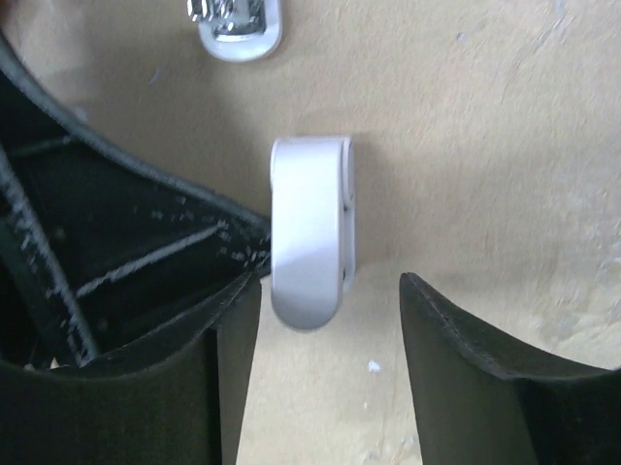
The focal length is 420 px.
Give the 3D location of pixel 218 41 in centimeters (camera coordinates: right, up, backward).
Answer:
(-3.3, 6.9, -15.3)

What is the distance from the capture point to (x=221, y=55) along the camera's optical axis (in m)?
0.154

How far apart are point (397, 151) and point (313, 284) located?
6.7 centimetres

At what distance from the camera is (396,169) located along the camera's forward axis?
164 mm

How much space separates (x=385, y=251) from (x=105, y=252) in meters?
0.103

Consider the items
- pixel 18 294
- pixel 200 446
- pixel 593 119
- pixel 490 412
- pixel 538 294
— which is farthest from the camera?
pixel 538 294

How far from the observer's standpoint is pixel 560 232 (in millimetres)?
160

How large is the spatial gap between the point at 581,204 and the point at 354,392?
0.125 meters

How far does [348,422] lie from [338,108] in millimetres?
144

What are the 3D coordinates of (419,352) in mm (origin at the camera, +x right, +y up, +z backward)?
(30, -33, -115)

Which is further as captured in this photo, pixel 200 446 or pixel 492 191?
pixel 492 191

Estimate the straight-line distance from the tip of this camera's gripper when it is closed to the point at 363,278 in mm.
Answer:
33

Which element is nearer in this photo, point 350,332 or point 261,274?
point 261,274

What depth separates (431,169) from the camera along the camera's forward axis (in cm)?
16.2

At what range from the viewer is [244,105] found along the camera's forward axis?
16.7cm

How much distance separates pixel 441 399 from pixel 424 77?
0.114 m

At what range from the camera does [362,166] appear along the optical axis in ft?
0.543

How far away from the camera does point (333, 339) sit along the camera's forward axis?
0.617 ft

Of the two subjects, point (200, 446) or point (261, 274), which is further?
point (261, 274)

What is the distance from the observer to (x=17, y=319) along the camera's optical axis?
0.109 m

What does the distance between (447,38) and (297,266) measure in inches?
3.87

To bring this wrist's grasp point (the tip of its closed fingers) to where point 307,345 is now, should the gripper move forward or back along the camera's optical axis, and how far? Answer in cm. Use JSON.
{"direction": "forward", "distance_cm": 4.2}

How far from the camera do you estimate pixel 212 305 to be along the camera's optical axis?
11.2 centimetres

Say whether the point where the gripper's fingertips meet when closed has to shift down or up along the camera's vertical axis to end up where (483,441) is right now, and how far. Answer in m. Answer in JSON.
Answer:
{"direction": "down", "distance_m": 0.017}

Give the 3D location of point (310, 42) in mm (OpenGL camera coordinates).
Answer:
(0, 71, -157)

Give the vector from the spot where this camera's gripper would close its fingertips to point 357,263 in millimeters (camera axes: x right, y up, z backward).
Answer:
(13, 5, -27)

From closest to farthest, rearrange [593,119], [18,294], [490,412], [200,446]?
[490,412], [200,446], [18,294], [593,119]
